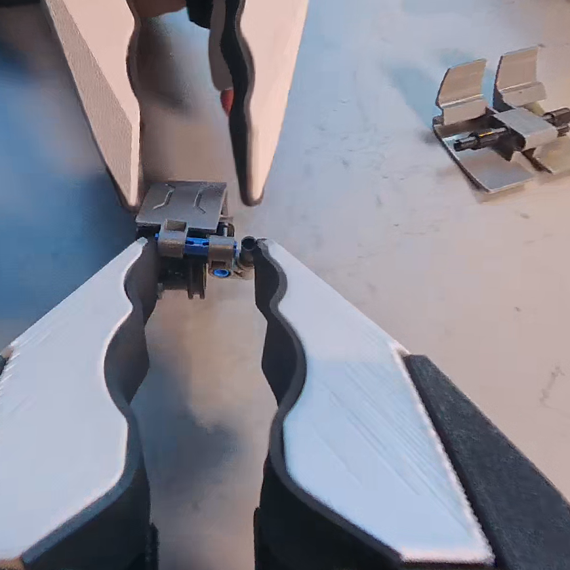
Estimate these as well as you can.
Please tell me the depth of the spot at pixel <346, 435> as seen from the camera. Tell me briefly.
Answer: Roughly 8.0 cm.
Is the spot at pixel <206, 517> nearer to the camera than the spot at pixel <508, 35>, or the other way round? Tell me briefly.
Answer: It looks like the spot at pixel <206, 517> is nearer.
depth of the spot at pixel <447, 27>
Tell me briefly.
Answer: About 28.7 cm from the camera.
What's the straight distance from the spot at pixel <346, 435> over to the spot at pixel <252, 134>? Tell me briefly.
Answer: Looks like 10.6 cm.
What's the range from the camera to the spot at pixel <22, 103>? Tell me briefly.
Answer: 21.6 cm from the camera.
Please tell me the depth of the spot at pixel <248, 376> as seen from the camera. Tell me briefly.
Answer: About 17.5 cm from the camera.
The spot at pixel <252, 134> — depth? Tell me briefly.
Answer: It's about 16.0 cm away.
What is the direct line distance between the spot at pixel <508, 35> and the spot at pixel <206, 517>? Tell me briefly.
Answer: It's about 27.4 cm.
